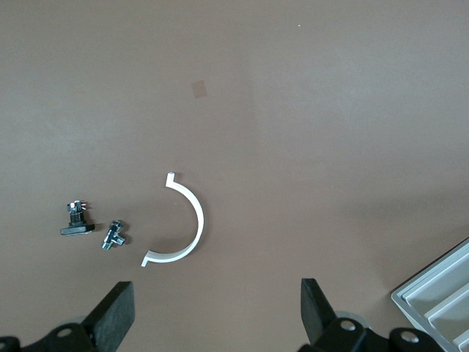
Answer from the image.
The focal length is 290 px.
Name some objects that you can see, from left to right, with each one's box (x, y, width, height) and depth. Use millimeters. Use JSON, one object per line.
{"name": "metal pipe fitting", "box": [102, 220, 23, 30], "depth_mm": 556}
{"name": "white curved plastic part", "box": [141, 172, 63, 95], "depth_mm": 560}
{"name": "gray plastic tray", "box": [392, 238, 77, 114], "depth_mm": 538}

